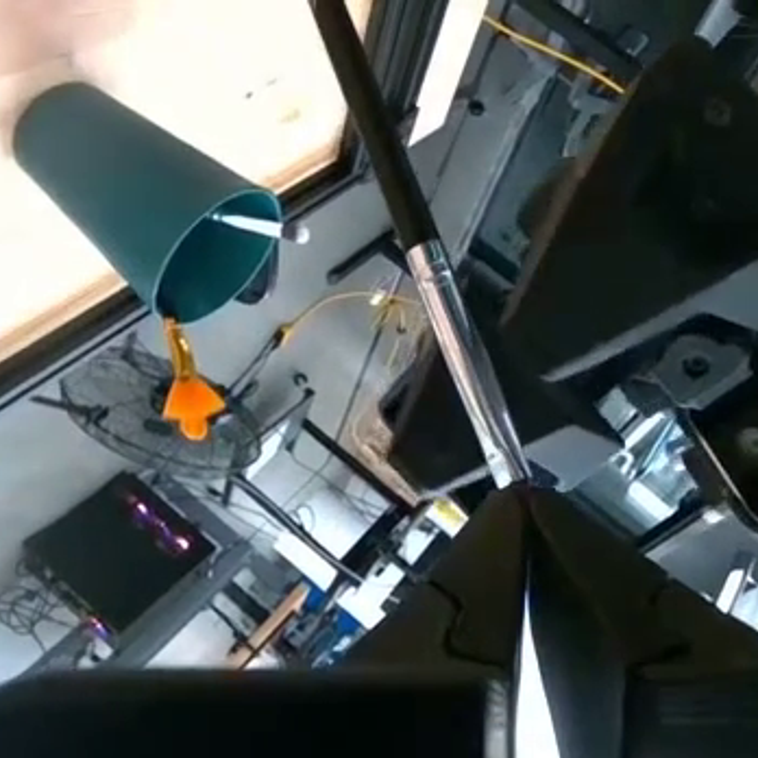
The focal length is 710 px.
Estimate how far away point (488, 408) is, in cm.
10.9
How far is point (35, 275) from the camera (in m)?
0.402
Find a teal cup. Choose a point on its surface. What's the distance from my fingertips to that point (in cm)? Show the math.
Where the fingertips would meet: at (533, 513), depth ≈ 10.9 cm
Teal cup: at (138, 188), depth ≈ 31.0 cm
Ahead = object depth − fingertip depth = 31.0 − 10.9 = 20.1 cm
Right of the fingertips ≈ -15.5 cm
Down from the fingertips ≈ -10.9 cm
Straight-line distance = √(ahead² + right² + down²) = √(20.1² + (-15.5)² + (-10.9)²) = 27.6 cm
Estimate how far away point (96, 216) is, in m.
0.317
